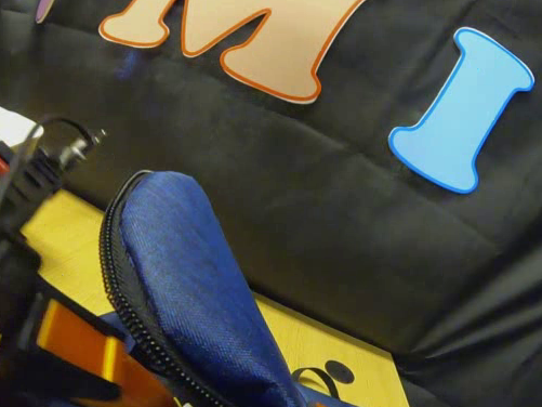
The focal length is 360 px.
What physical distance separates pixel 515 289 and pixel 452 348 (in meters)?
0.158

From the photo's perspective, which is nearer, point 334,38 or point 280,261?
point 334,38

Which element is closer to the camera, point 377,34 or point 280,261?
point 377,34

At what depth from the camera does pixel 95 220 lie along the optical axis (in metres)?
0.521

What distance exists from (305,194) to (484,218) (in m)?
0.255

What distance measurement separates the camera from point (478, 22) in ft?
1.171

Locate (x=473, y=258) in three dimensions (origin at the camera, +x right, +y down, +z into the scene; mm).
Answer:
(293, 81, 434)

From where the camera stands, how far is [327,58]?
0.400 meters

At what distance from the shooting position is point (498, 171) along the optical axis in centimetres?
40.2

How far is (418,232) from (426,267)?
65 mm

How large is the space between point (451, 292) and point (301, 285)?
0.763 ft

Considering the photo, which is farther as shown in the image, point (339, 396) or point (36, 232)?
point (36, 232)

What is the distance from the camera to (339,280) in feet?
1.582

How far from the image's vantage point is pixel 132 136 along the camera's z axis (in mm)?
475

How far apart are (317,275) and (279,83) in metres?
0.305

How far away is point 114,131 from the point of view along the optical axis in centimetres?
47.8

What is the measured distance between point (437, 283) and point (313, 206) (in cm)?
22.6

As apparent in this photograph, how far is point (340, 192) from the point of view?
445 millimetres

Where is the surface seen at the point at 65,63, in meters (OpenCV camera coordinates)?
(-0.345, -0.282, 0.459)

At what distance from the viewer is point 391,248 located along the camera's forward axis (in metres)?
0.453

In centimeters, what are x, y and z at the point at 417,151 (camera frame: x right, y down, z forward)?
(18.3, -8.2, 41.1)
